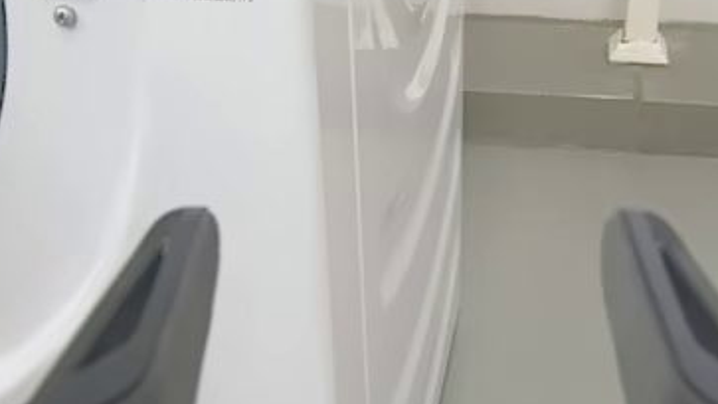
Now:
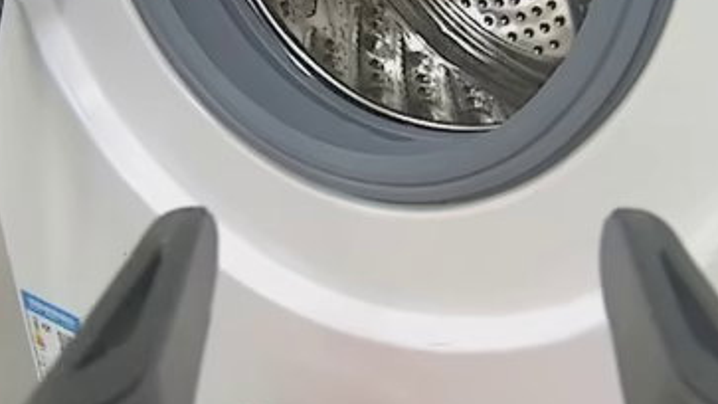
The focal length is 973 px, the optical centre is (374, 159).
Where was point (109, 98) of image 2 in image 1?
out of view
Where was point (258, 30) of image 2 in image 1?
out of view
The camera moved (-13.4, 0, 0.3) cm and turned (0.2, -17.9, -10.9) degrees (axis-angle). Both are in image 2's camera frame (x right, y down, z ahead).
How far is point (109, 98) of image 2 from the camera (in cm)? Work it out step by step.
Same point in image 1: out of view, so can't triangulate
Estimated depth ≈ 62.3 cm
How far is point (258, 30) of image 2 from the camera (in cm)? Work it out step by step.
Same point in image 1: out of view, so can't triangulate
Estimated depth ≈ 62.3 cm
